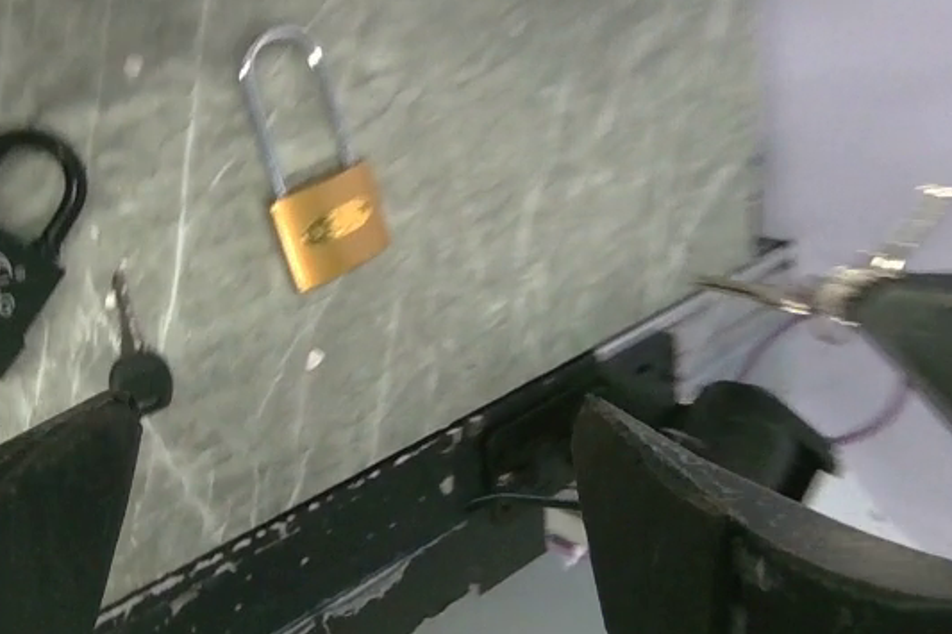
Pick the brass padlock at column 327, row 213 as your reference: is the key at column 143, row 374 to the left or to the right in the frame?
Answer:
Left
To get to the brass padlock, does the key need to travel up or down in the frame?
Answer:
Up
